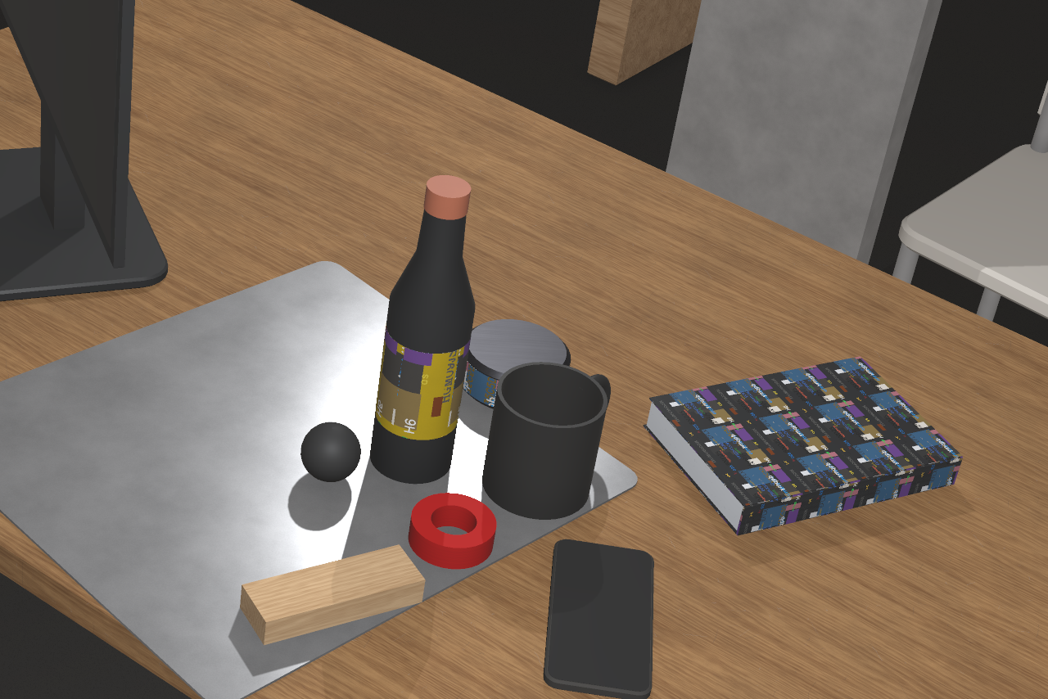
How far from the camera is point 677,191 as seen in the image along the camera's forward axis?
188.2 centimetres

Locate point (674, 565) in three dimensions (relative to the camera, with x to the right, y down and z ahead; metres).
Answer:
(0.106, 0.153, 1.435)

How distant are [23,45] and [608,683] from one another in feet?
2.384

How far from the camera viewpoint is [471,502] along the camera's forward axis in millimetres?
1427

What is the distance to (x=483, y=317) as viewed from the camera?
1.662m

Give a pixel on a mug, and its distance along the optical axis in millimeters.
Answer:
(539, 453), 1419 millimeters

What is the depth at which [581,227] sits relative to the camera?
1804mm

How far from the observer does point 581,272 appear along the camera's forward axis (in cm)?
174.0

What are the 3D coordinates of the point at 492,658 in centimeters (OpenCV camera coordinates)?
(-2.1, 20.2, 133.0)

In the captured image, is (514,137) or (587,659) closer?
(587,659)

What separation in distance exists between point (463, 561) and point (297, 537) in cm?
11.6

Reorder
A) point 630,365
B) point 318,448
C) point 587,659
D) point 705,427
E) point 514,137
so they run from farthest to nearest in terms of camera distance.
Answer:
point 514,137 > point 630,365 > point 705,427 > point 318,448 > point 587,659

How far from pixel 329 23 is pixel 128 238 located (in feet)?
1.595

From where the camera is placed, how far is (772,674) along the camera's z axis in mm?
1356

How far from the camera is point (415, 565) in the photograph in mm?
1393

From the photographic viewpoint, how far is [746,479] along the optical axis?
4.873ft

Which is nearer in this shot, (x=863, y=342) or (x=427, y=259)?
(x=427, y=259)

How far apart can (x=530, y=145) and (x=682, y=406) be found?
0.449 meters
